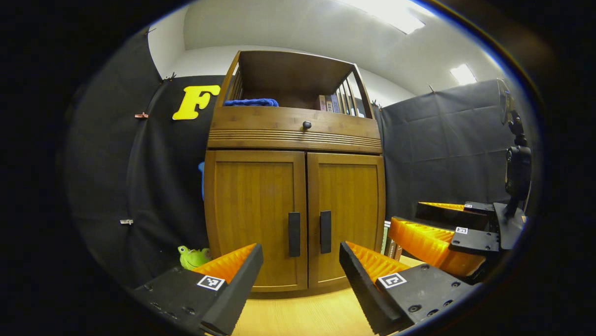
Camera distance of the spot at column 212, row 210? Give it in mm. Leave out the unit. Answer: 368
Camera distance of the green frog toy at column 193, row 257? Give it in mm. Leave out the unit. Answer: 397
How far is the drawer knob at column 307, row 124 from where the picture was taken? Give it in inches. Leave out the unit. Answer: 17.5
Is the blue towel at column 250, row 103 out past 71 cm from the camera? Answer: No.
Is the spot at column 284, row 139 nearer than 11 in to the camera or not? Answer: No.
